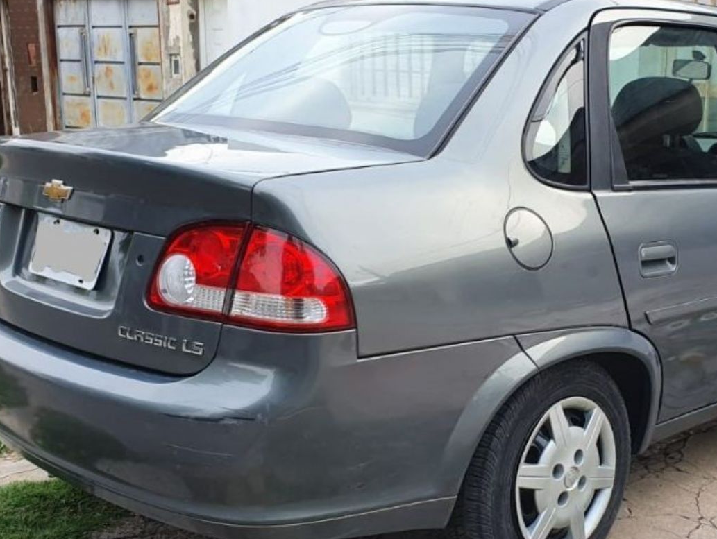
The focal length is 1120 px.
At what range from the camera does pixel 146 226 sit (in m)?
2.64

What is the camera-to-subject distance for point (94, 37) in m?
13.1

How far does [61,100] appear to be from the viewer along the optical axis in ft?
45.2

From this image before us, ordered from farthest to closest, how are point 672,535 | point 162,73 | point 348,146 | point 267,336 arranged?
point 162,73 > point 672,535 > point 348,146 > point 267,336

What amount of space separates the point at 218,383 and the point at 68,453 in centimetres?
53

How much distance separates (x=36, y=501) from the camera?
11.8 ft

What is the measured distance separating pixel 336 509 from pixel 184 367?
1.57 ft

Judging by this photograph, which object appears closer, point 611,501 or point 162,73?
point 611,501

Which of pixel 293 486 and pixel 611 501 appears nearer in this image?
pixel 293 486

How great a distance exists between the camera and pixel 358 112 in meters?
3.09

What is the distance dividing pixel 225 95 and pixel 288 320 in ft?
4.05

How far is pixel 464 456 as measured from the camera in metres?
2.71

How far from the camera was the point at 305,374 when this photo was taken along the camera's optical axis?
245 cm

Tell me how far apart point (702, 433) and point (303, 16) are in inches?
87.1

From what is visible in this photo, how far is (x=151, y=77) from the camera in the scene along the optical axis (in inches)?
486

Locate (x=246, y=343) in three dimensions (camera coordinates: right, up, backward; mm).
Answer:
(-250, -163, -2473)

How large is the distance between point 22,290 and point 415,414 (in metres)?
1.13

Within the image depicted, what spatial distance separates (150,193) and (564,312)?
1093mm

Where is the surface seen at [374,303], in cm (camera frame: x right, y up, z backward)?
(4, -8, -252)

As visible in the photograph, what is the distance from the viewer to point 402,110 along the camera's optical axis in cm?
301

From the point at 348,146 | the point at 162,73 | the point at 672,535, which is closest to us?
the point at 348,146

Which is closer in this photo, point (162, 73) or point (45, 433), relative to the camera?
point (45, 433)

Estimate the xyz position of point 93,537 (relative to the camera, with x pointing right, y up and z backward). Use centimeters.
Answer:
(-80, -81, -336)
